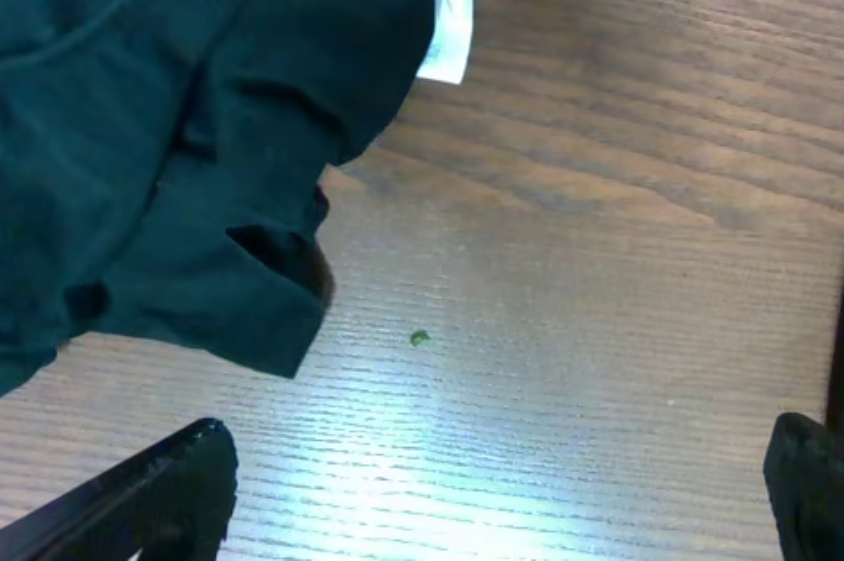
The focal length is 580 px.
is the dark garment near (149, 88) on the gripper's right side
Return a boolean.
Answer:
false
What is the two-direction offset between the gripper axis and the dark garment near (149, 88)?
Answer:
left by 119mm, up by 31mm
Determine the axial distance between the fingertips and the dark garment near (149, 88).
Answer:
about 134mm
